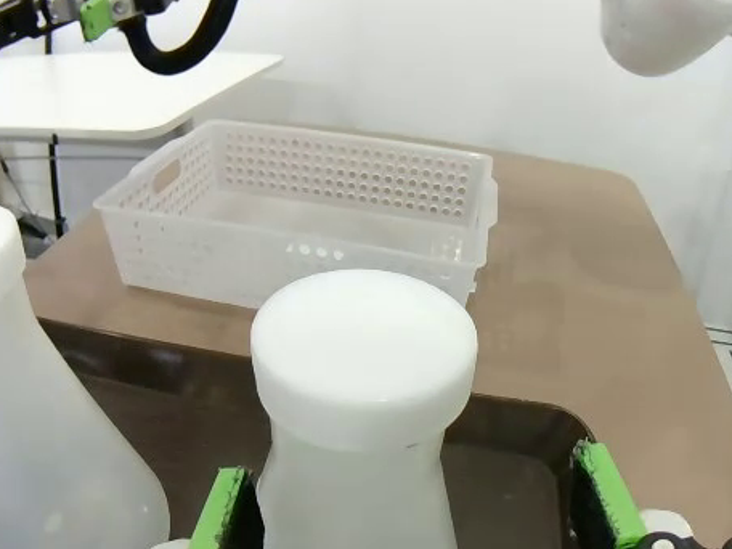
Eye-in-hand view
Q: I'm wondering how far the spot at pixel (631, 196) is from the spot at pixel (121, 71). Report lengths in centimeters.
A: About 95.2 centimeters
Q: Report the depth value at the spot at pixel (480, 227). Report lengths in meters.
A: About 0.413 meters
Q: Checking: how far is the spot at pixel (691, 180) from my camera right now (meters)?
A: About 1.242 meters
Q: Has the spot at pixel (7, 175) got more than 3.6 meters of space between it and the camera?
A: No
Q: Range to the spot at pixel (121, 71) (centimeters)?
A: About 104.7 centimeters
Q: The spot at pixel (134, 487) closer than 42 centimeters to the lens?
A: Yes
